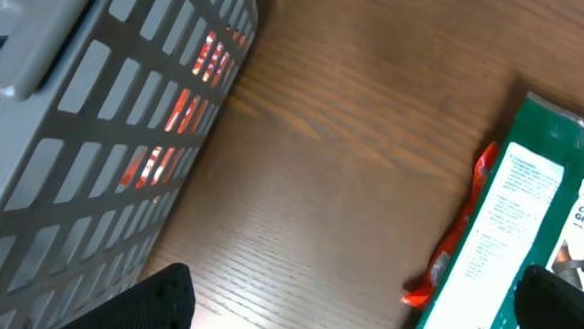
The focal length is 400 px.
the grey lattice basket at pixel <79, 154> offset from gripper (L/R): 10.5cm left.
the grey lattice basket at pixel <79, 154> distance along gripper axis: 6.5cm.
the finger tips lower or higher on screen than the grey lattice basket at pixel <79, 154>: Lower.
